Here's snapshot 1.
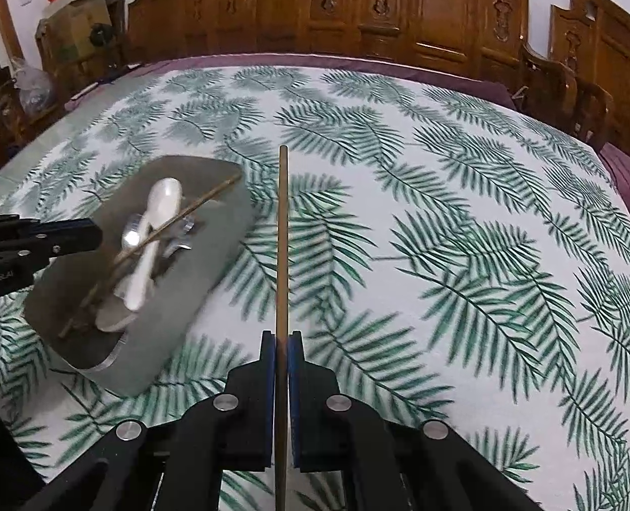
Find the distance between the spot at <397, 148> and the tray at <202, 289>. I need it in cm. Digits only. 29.2
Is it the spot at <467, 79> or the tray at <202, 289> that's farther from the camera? spot at <467, 79>
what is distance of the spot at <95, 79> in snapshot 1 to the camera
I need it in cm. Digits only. 126.5
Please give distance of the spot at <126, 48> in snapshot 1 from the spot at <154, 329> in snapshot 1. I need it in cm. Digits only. 210.1
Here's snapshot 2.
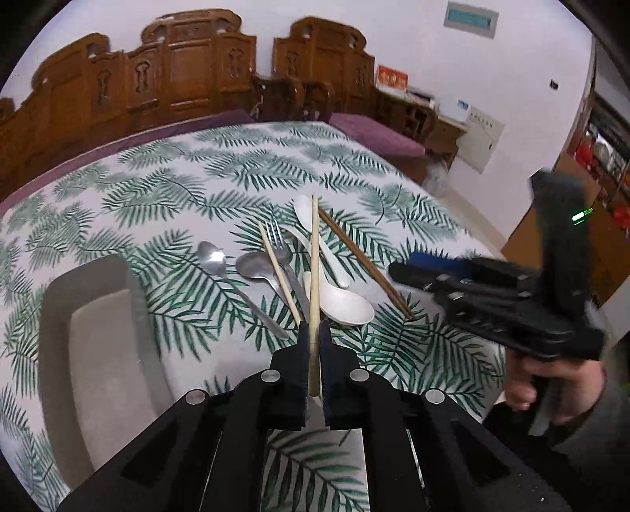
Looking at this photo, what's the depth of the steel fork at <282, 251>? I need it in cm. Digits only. 28.8
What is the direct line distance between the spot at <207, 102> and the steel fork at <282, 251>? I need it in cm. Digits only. 114.8
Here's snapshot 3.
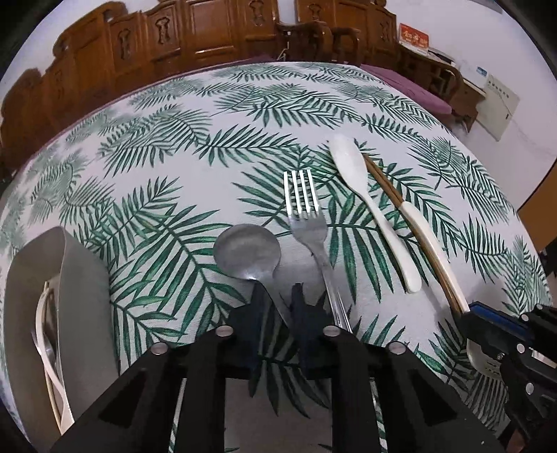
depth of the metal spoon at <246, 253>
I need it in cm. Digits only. 14.1
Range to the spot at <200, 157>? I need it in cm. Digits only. 20.0
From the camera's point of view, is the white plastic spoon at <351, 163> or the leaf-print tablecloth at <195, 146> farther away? leaf-print tablecloth
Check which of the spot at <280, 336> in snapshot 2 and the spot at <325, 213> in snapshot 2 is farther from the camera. spot at <325, 213> in snapshot 2
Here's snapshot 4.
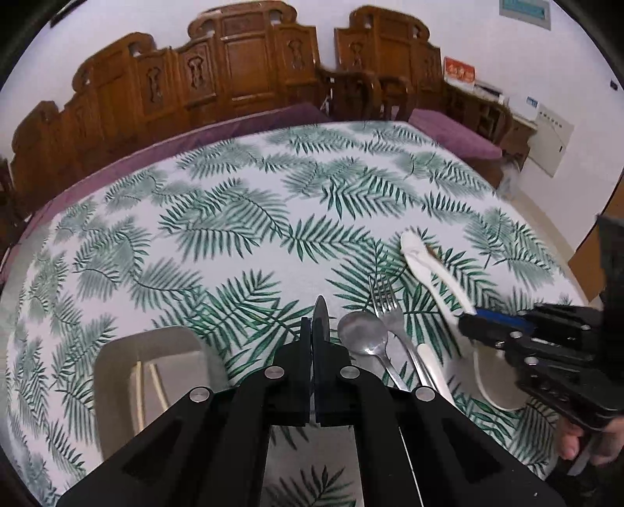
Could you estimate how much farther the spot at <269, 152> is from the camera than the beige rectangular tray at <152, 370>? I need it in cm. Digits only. 25.8
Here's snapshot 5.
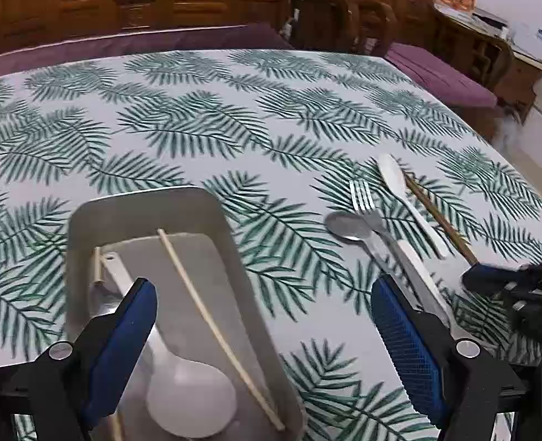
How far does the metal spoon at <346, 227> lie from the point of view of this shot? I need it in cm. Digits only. 33.5
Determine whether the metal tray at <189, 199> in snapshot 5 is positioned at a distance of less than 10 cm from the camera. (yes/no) no
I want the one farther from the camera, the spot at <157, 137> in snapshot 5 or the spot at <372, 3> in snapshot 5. spot at <372, 3> in snapshot 5
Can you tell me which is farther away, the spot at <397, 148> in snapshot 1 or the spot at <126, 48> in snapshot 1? spot at <126, 48> in snapshot 1
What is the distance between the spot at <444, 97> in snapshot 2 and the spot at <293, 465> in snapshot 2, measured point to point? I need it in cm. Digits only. 210.4
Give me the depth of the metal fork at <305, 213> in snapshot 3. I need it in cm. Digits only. 16.3
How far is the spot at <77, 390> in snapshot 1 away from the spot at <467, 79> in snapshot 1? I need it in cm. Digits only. 134.5
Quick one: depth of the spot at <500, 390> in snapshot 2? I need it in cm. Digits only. 20.2
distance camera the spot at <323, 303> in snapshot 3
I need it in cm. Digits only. 12.8
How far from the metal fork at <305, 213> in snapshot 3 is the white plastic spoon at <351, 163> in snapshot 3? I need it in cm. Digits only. 6.8
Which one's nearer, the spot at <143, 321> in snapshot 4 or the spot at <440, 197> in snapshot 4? spot at <143, 321> in snapshot 4
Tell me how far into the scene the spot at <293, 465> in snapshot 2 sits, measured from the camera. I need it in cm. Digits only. 14.3
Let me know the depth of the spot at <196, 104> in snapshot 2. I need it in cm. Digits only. 89.9
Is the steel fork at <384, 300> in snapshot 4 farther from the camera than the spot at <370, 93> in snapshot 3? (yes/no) no
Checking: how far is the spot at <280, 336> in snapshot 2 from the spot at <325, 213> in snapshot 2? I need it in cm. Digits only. 19.9
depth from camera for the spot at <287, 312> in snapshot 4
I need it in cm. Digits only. 23.1
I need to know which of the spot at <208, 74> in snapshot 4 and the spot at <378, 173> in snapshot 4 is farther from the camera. spot at <208, 74> in snapshot 4
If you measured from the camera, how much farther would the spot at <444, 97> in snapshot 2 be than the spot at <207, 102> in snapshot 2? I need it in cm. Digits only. 38.0
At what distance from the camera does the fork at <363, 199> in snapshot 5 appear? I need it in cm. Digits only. 37.1
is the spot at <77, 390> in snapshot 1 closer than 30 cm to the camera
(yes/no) yes
